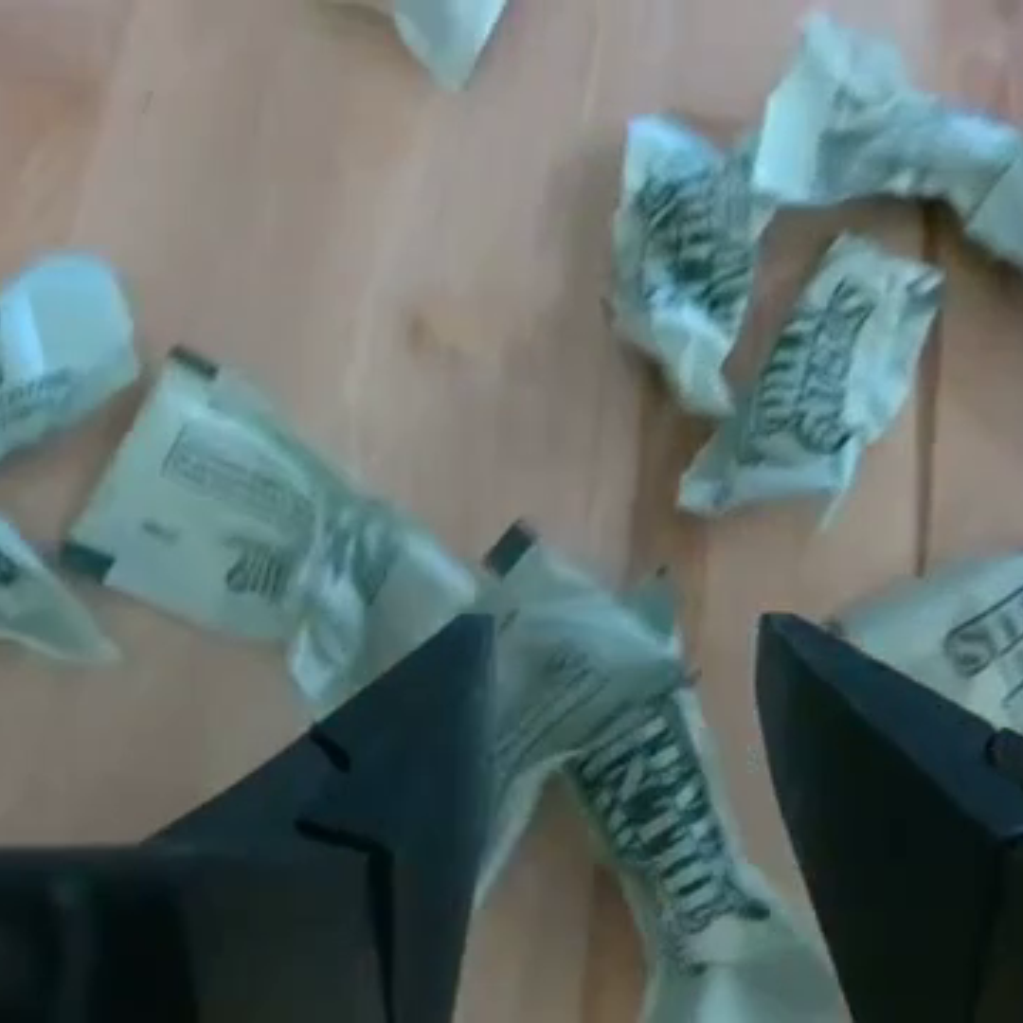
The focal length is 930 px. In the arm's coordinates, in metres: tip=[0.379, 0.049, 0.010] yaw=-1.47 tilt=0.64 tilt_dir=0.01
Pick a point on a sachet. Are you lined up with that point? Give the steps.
Sachet: pixel (609, 708)
Spot straight below the gripper: (633, 673)
Error right in the image ≈ -0.002 m
Error up in the image ≈ -0.005 m
Image right, in the arm's axes = (cos(yaw), sin(yaw)) = (cos(-1.47), sin(-1.47)) = (0.101, -0.995)
Image up, in the arm's axes = (-sin(yaw), cos(yaw)) = (0.995, 0.101)
Move = error right · image right + error up · image up = -0.002 · (0.101, -0.995) + (-0.005) · (0.995, 0.101) = (-0.005, 0.001) m
Target = tip + move = (0.379, 0.049) + (-0.005, 0.001) = (0.374, 0.050) m
Distance to move = √((-0.005)² + 0.001²) = 0.005 m
Lined up (within 0.02 m)? 0.005 < 0.02, so yes
